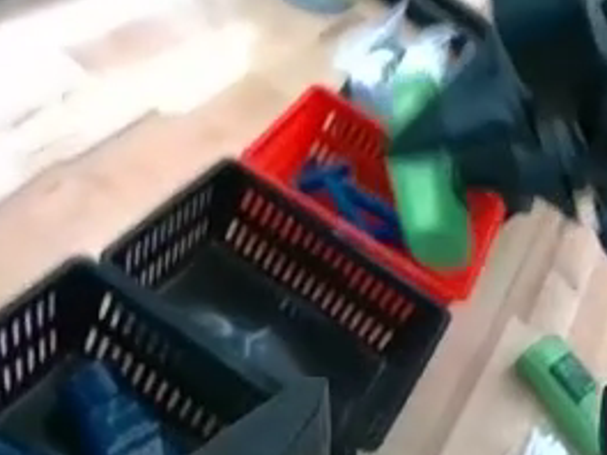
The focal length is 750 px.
The z-distance from the camera to point column 125, row 67 is 54 centimeters.
Between point column 100, row 56 and point column 198, row 405, the one lying at greater depth is point column 100, row 56.
Relative to the camera, point column 582, row 400 sits at a depth of 44 centimeters.
The vector from point column 555, row 242 to point column 198, row 405 has a length of 34 centimeters.
Of point column 555, row 242 and point column 309, row 228, the lower depth value goes to point column 309, row 228.
The camera sees point column 173, row 334 at a depth of 34 centimeters.
The segment joining point column 173, row 334 and point column 309, row 228 has a length of 11 centimeters.
